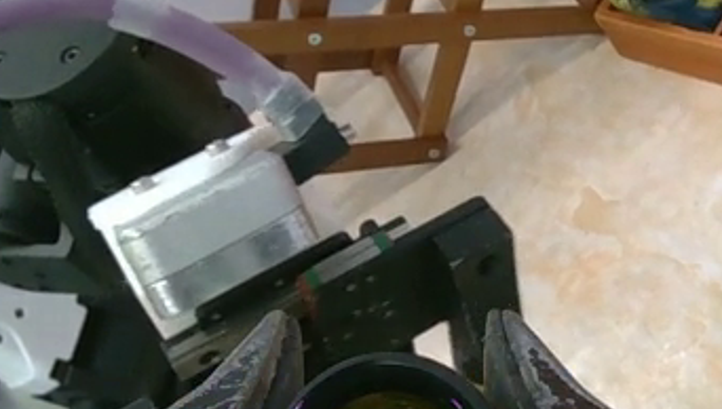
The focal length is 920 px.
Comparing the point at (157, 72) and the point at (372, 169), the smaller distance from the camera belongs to the point at (157, 72).
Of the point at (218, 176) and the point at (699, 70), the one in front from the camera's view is the point at (218, 176).
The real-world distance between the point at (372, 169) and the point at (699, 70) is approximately 23.4 centimeters.
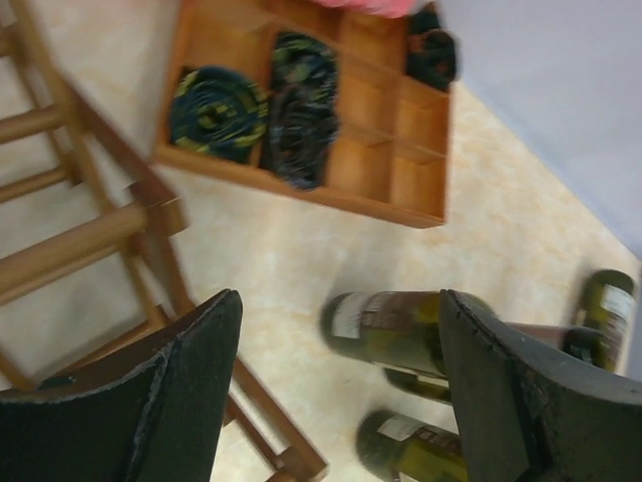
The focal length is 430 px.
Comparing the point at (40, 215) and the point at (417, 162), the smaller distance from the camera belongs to the point at (40, 215).
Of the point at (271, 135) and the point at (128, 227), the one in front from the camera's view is the point at (128, 227).
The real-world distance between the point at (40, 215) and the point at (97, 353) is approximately 12.8 centimeters.
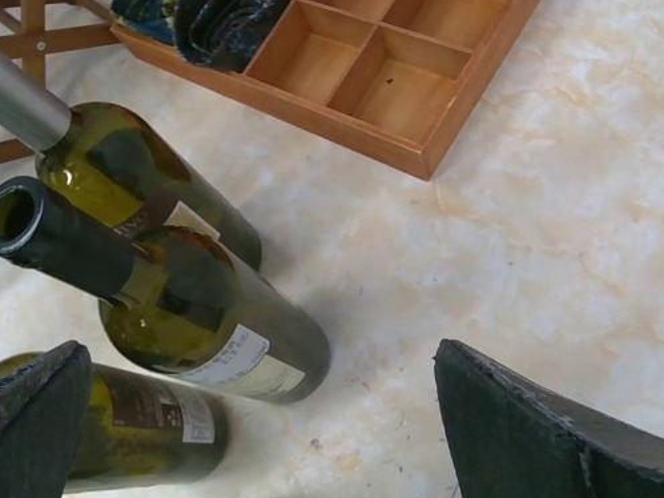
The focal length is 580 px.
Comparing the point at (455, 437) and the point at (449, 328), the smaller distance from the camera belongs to the point at (455, 437).
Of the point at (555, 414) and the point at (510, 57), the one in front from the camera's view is the point at (555, 414).
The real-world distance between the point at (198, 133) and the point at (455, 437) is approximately 46.2 centimeters.
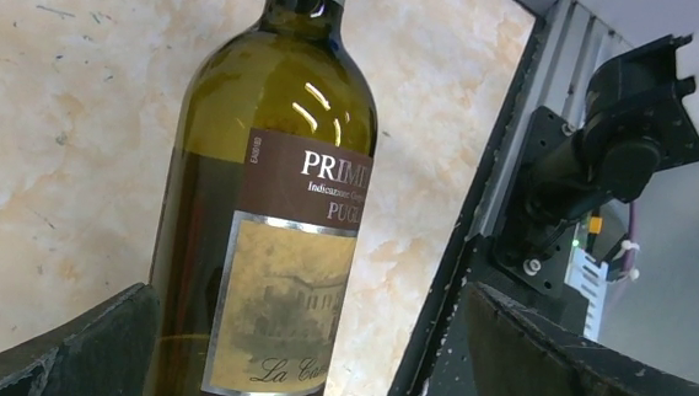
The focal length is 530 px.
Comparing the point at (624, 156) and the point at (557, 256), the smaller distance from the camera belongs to the point at (624, 156).
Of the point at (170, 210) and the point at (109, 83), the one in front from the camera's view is the point at (170, 210).
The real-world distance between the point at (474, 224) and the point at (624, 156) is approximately 11.9 centimeters.
